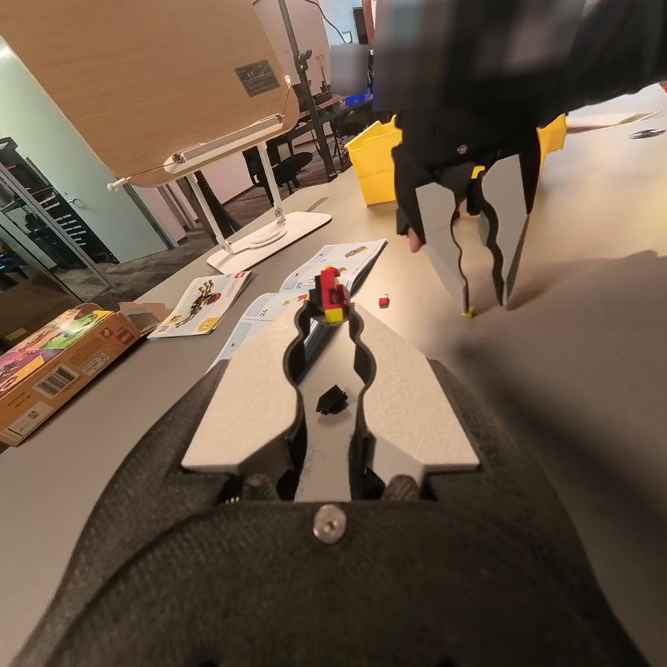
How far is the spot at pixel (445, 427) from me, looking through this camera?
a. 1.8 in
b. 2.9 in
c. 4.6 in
b

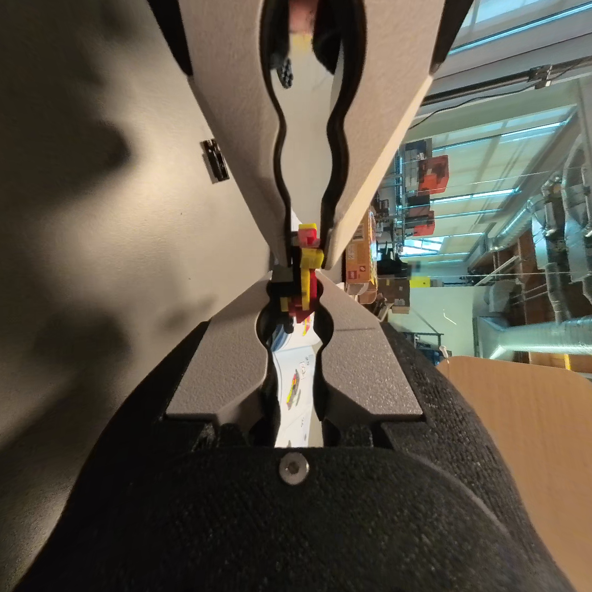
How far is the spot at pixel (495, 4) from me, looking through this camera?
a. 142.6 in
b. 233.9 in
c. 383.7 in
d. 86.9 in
d

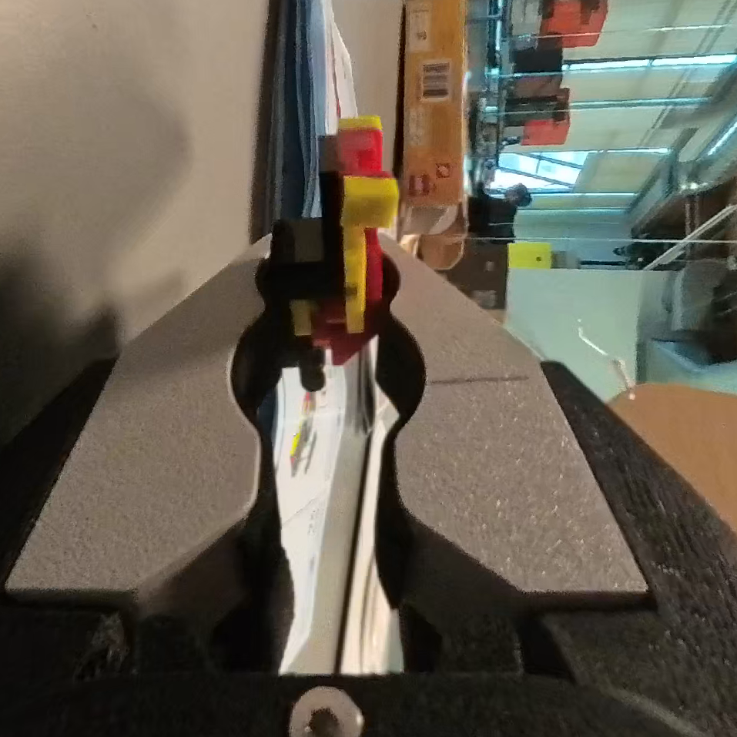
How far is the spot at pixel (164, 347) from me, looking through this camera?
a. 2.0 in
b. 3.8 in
b

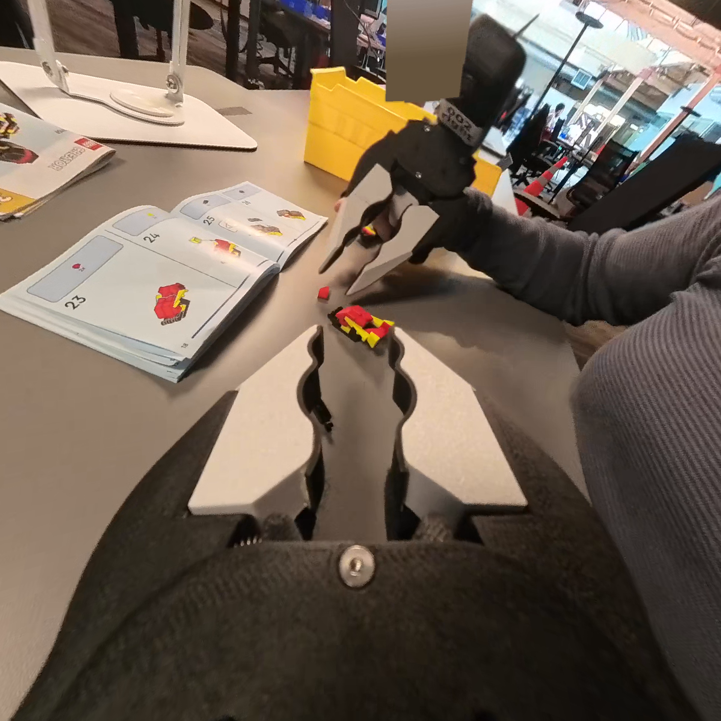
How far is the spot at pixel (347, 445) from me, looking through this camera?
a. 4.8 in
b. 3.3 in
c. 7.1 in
c

